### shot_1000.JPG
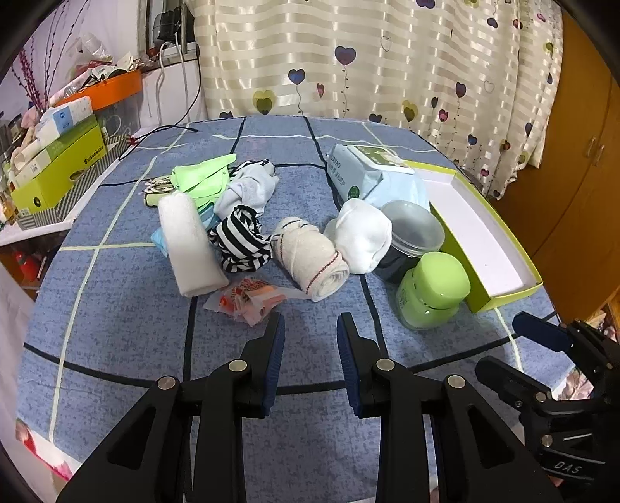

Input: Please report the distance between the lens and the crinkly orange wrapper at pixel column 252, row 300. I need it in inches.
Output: 6.6
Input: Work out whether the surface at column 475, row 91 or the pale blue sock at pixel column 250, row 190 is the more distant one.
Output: surface at column 475, row 91
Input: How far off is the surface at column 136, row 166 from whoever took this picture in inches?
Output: 14.0
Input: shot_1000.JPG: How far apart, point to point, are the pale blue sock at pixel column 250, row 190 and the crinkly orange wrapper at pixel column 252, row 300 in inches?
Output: 5.4
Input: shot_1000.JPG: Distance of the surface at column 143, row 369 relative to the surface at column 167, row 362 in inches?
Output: 1.0
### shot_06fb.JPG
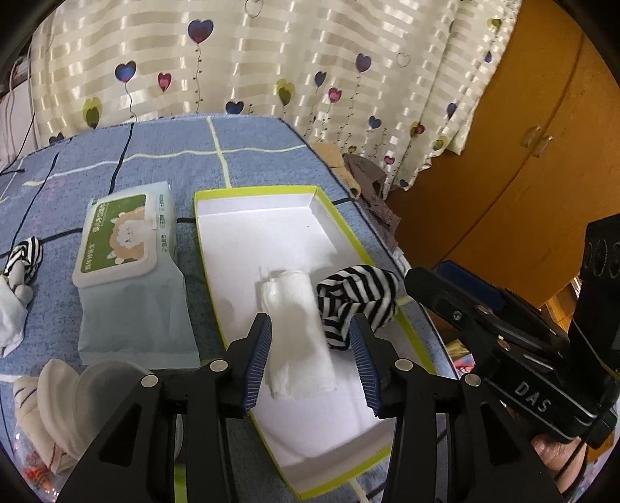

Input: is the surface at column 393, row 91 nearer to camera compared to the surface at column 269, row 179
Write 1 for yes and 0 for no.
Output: 0
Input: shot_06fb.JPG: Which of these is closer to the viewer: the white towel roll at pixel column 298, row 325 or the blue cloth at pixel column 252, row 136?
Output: white towel roll
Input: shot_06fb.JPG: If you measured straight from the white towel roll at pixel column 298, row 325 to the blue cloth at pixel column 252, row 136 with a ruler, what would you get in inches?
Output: 14.7
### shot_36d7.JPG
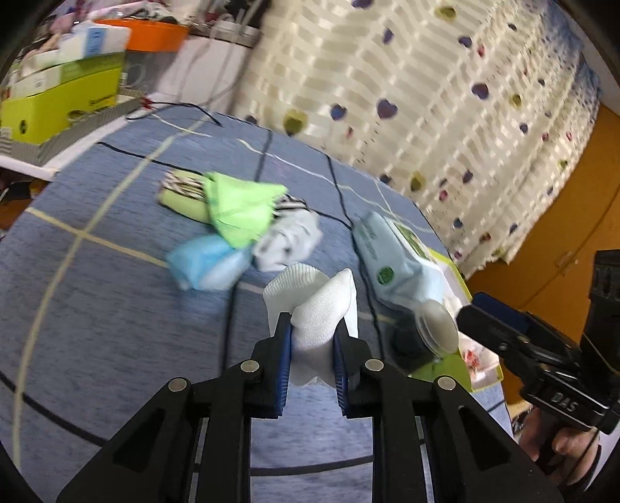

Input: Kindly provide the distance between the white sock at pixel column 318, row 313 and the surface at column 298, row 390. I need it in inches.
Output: 4.2
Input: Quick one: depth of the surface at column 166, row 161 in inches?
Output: 10.7
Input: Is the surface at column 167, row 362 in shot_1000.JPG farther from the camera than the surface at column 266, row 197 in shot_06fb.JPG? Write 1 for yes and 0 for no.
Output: 0
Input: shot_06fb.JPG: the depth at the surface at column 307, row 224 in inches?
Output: 11.5
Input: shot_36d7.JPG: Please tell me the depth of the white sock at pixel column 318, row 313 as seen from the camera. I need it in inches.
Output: 4.1
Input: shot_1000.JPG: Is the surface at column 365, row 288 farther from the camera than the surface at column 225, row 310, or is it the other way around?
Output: surface at column 365, row 288
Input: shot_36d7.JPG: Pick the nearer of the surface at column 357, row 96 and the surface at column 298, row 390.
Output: surface at column 298, row 390
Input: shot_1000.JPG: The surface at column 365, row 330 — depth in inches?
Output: 7.8
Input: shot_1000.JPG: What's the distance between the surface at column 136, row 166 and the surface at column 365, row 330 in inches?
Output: 19.3
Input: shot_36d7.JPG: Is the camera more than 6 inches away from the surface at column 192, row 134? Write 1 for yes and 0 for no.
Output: 1
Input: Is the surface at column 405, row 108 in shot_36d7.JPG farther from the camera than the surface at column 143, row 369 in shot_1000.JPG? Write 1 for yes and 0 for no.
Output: 1
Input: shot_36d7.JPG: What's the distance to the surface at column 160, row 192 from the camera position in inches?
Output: 8.1
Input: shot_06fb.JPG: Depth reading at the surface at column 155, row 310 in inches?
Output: 4.7
